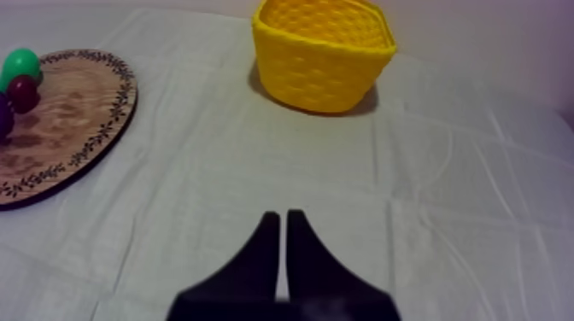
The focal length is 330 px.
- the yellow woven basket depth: 354 millimeters
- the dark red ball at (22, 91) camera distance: 323 millimeters
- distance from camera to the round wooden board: 370 millimeters
